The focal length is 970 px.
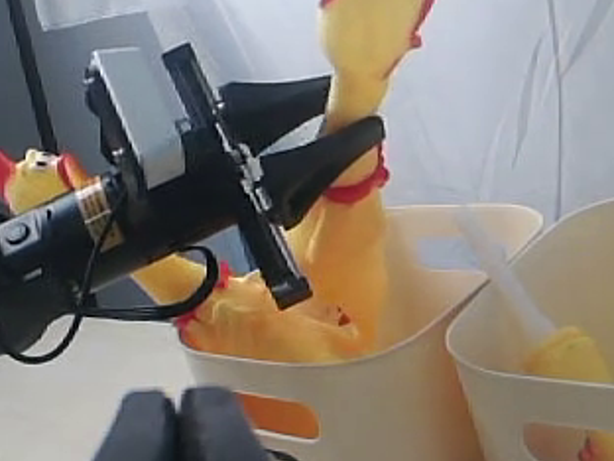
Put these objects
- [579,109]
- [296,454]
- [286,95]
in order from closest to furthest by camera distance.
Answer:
[286,95] → [296,454] → [579,109]

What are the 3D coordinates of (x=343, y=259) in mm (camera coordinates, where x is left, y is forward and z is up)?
(-21, 570, -16)

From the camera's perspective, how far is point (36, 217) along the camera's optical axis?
0.502 metres

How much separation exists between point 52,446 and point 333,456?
0.357 meters

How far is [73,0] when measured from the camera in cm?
124.3

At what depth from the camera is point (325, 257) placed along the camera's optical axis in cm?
56.8

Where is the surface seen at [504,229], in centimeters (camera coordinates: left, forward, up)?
(-13.5, 69.6, 0.1)

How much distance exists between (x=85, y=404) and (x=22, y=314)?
0.403 m

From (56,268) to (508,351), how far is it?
25.0 centimetres

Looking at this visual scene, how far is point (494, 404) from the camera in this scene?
487mm

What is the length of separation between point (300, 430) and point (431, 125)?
0.441 meters

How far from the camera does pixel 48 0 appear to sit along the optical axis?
4.169 feet

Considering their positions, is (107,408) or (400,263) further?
(107,408)

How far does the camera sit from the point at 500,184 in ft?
3.010

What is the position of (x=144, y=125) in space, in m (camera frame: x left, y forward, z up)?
(0.079, 0.464, 0.051)

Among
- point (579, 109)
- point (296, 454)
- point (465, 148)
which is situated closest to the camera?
point (296, 454)

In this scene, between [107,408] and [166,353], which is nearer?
[107,408]

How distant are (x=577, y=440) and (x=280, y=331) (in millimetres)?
178

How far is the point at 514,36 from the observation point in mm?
850

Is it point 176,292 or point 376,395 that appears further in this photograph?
point 176,292

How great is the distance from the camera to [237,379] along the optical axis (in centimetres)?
56.8

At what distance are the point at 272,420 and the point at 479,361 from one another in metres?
0.127

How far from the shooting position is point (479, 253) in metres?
0.604
